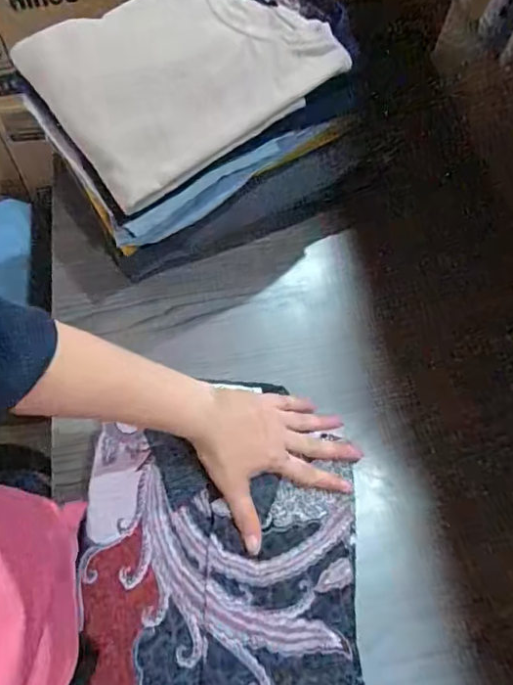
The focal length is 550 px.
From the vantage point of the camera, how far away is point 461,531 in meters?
0.854

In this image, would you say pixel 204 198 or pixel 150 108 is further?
pixel 204 198

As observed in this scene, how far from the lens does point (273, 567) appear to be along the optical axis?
0.518 meters

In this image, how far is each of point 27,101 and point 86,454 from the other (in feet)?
1.309

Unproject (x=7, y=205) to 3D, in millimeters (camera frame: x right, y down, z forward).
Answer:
(-507, -280, 1021)

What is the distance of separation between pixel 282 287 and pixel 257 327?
0.063 metres

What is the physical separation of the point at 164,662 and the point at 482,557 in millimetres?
534

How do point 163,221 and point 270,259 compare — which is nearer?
point 163,221

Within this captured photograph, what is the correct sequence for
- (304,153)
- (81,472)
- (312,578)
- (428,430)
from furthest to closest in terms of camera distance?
(428,430), (304,153), (81,472), (312,578)

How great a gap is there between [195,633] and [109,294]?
370mm

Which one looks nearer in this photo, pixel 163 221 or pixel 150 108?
pixel 150 108

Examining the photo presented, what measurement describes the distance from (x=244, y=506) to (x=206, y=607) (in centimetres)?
8.8

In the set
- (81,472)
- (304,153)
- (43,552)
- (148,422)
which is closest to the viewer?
(43,552)

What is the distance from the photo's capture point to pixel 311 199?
2.253ft

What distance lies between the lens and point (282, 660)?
1.573 feet

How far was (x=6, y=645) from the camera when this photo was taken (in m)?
0.274

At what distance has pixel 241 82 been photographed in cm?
53.2

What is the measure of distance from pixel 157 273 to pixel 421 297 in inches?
15.07

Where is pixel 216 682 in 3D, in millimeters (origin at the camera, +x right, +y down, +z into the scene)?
(-37, 261, 463)

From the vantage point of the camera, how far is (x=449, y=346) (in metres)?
0.832

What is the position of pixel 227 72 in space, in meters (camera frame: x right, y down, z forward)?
(-0.033, -0.279, 0.530)

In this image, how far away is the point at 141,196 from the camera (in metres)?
0.517

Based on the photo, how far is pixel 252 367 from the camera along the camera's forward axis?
0.628m
